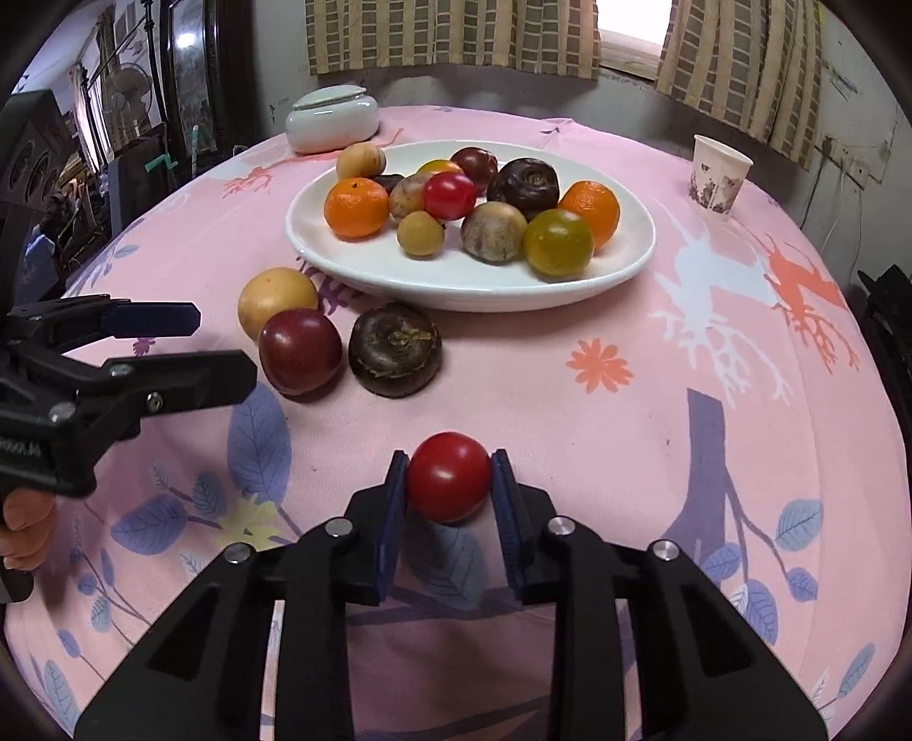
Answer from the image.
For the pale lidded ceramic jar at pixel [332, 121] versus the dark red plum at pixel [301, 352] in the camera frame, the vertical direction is up.
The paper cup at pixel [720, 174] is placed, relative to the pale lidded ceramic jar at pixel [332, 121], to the right in this shot.
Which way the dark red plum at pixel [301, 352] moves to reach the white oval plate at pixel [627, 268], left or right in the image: right.
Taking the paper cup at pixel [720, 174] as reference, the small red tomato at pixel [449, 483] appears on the left side in the photo.
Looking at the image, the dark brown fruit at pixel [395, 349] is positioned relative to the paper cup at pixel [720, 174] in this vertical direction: down.
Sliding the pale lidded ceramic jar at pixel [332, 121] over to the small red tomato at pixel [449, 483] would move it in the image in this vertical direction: down.
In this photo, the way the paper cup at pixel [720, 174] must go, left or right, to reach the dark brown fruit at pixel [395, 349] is left.
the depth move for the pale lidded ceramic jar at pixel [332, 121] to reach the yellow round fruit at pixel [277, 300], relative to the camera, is closer
